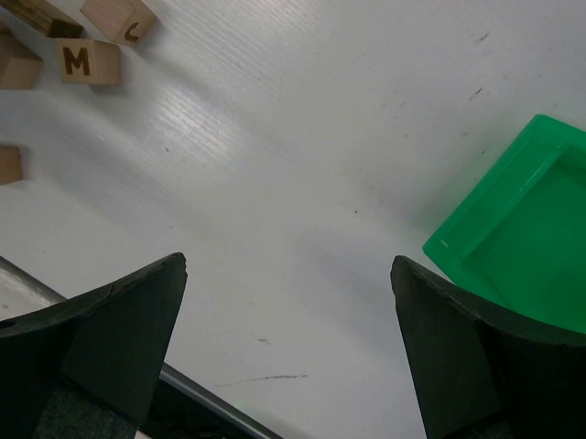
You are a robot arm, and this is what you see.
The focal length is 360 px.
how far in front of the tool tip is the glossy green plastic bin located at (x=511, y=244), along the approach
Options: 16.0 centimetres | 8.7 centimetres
8.7 centimetres
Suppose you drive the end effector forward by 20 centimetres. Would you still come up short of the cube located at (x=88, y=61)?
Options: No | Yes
No
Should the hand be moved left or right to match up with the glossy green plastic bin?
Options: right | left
right
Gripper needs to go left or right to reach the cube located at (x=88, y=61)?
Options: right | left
left
